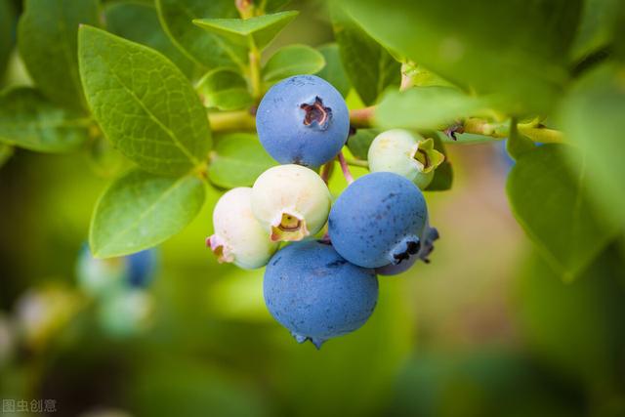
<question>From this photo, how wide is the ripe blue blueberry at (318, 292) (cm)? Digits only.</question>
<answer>1.6</answer>
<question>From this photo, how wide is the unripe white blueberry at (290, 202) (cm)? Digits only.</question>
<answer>1.1</answer>
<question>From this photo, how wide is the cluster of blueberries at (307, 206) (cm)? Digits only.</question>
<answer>2.9</answer>
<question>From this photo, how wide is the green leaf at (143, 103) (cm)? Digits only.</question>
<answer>1.5</answer>
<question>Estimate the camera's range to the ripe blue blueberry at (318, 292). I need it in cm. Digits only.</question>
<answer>14.2</answer>
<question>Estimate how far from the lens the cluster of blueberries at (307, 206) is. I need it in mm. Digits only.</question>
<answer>139</answer>
